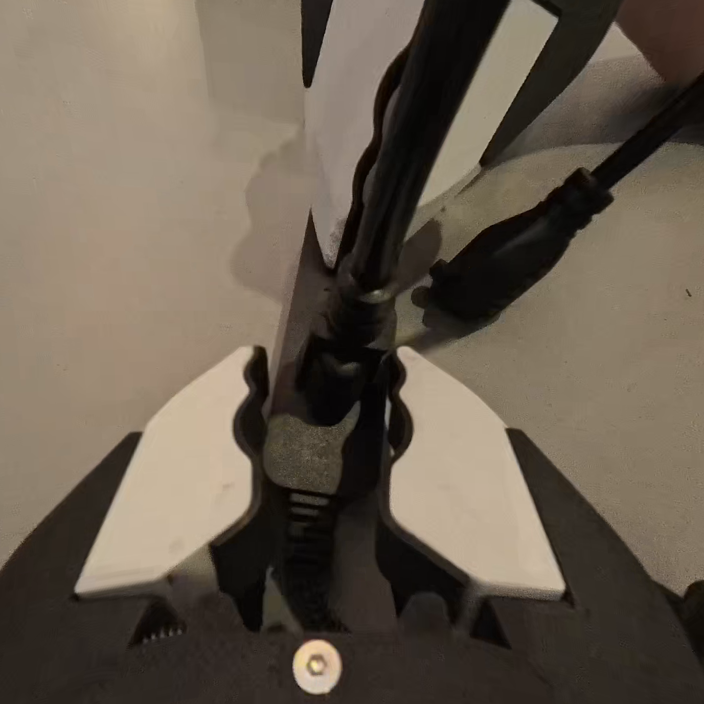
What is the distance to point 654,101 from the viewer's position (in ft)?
0.969

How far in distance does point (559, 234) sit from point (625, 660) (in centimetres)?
13.8

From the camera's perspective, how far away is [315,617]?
5.01 inches

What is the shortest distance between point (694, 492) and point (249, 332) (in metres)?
0.197

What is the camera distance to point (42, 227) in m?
0.166

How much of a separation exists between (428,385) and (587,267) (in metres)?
0.158

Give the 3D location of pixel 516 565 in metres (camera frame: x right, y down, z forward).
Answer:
(0.026, 0.034, 0.065)

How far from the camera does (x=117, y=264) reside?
166mm

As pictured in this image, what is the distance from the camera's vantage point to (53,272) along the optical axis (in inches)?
6.26

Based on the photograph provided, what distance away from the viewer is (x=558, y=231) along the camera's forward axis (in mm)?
157

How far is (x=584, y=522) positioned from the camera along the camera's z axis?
0.238 feet

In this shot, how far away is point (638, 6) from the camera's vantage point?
0.772ft

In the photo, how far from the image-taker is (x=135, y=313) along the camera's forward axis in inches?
6.27

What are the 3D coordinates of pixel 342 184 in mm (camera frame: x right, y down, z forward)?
(-4, -55, 143)

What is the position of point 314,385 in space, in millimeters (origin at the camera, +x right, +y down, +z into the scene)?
(-11, 10, 118)

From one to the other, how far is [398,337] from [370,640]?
0.453 feet
